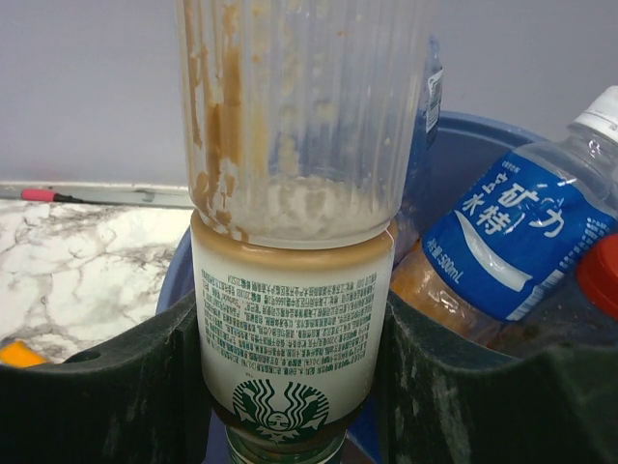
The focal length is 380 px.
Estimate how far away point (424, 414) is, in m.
0.069
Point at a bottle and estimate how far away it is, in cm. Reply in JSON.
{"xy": [516, 234], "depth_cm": 16.9}
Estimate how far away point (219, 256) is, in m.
0.076
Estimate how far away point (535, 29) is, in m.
0.314
